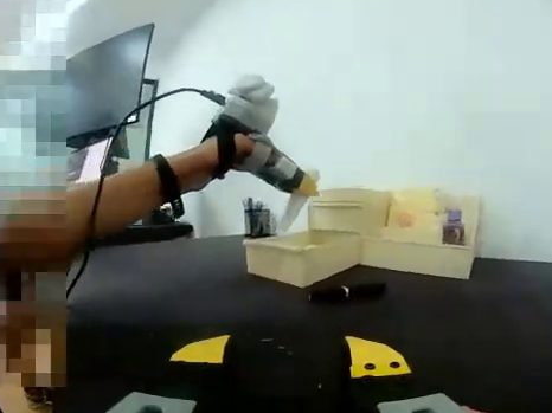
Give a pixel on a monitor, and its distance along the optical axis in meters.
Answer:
(110, 83), 0.611 meters

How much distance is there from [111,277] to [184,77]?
1847mm

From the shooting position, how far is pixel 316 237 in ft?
1.749

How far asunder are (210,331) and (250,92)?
27.3 cm

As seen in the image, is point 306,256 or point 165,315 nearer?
point 165,315

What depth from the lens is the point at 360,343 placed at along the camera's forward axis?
0.093 m

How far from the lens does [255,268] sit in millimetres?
411

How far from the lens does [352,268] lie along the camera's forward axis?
1.421 feet

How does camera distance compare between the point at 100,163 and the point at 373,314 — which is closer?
the point at 373,314

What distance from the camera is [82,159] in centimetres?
69.4

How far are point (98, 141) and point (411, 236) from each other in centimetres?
94.8

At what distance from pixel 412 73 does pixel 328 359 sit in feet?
2.250

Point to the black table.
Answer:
(532, 320)

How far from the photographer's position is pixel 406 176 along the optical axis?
0.571 metres

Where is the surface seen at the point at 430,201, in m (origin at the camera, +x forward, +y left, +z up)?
(0.454, -0.322, 0.015)

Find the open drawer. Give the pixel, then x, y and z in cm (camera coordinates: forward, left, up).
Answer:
(303, 258), at (33.6, -3.8, -7.1)

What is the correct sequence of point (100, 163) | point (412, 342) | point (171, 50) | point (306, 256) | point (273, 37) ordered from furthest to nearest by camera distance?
point (171, 50)
point (273, 37)
point (100, 163)
point (306, 256)
point (412, 342)

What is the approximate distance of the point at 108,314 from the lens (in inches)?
8.65

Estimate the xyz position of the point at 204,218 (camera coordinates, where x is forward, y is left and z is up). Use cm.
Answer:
(139.0, 40.9, -6.4)

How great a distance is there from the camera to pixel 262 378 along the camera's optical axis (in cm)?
14.0

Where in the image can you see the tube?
(288, 213)
